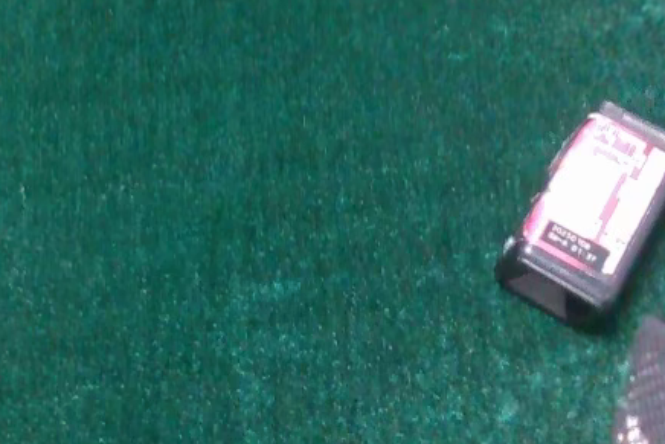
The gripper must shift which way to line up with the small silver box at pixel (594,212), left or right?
right
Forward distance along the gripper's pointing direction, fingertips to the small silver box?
22.1 centimeters
